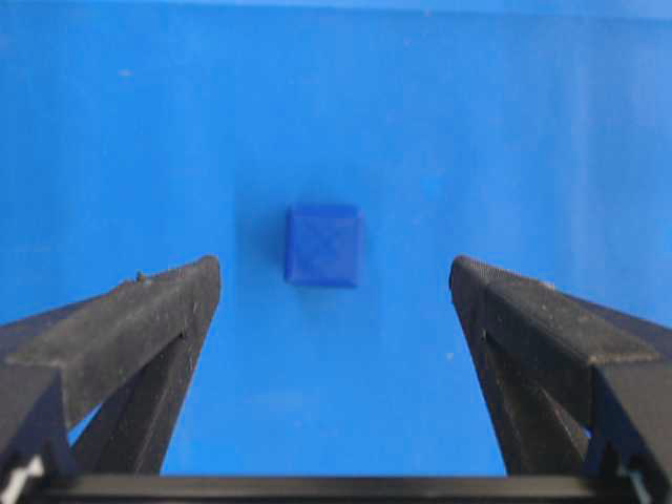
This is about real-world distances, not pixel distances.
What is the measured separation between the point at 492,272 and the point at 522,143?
0.24 m

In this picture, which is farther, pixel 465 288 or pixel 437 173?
pixel 437 173

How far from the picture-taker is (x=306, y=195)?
0.36m

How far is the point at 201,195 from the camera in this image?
362 millimetres

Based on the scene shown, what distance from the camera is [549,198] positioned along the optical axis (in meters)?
0.36

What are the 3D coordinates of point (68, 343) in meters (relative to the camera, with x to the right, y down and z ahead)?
(-0.039, 0.015, 0.103)

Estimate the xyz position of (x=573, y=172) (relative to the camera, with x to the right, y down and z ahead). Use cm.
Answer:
(13.5, -4.1, 36.2)

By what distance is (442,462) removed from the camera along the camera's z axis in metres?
0.38

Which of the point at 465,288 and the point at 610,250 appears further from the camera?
the point at 610,250

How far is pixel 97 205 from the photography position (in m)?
0.36

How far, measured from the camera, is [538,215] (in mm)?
364

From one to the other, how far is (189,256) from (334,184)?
0.289 ft

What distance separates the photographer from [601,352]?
0.316 feet

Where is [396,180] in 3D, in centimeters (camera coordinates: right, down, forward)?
(3.9, -3.7, 36.2)

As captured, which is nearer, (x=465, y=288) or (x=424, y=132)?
(x=465, y=288)

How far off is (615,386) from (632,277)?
308 millimetres

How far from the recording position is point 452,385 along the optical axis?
0.37 metres

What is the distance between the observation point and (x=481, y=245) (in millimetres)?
365

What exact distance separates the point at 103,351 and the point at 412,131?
279mm

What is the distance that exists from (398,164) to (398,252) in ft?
0.16

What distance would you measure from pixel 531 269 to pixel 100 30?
26.5 cm
